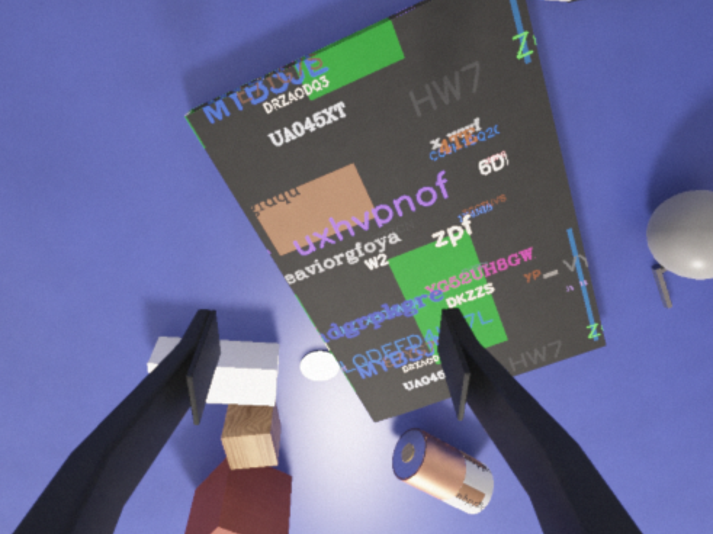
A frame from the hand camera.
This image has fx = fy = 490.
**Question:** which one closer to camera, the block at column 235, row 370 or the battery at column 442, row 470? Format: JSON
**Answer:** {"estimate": "block"}

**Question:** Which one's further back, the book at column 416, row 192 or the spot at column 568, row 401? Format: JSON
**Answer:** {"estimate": "spot at column 568, row 401"}

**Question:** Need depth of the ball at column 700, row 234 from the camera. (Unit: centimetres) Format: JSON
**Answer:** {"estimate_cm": 22.1}

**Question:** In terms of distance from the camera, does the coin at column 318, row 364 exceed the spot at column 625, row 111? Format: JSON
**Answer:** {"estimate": true}

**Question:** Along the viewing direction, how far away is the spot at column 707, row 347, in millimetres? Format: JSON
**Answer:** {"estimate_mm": 311}

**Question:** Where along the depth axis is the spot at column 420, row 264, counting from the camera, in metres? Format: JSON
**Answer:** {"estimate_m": 0.252}

